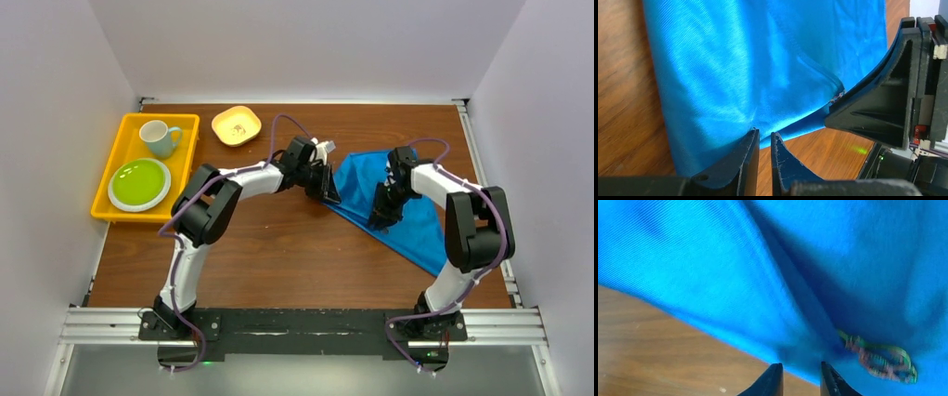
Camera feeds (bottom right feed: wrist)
Q: Does the utensil seen at (877, 358) appear on the left or right relative to the tool tip?
A: right
